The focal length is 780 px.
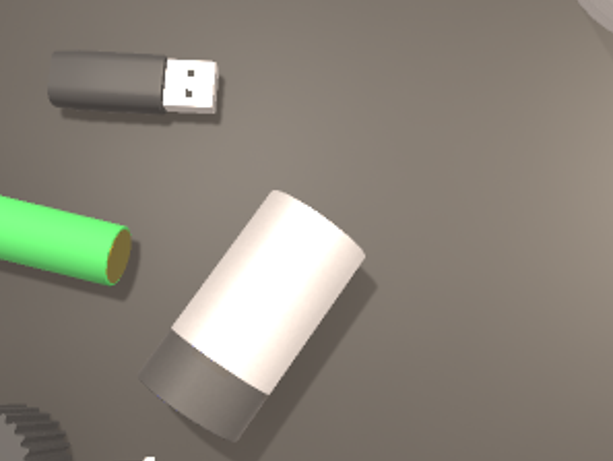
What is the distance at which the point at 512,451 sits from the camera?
0.578ft

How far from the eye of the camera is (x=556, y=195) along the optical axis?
189 millimetres

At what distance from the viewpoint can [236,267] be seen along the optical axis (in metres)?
0.166

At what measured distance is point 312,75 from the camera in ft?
0.656

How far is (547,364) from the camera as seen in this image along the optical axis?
18.0 cm

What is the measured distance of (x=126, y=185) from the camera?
0.646ft

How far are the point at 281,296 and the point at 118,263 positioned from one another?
0.148 ft

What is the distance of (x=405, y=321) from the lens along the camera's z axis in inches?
7.27

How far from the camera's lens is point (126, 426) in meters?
0.184

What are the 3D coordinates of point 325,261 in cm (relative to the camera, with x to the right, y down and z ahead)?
(0.4, 0.7, 16.5)

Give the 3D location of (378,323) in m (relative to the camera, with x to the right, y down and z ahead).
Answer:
(0.017, 0.022, 0.185)
